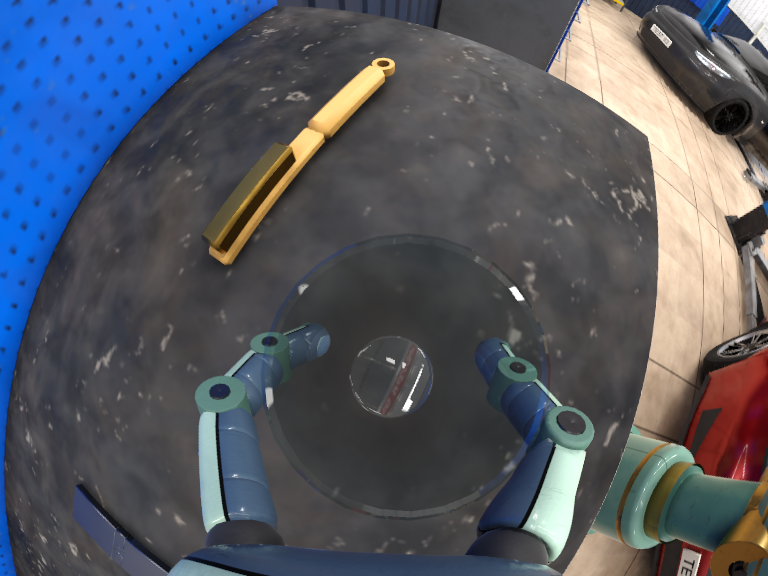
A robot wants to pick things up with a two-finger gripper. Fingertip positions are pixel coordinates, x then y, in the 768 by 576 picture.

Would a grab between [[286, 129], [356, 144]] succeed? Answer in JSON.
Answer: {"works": true}

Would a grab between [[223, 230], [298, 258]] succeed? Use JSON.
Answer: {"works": false, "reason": "off_balance"}

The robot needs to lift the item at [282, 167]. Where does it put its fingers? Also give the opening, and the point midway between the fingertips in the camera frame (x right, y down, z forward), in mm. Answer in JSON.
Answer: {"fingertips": [[295, 133], [335, 149]], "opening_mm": 45, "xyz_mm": [-60, -128, 243]}

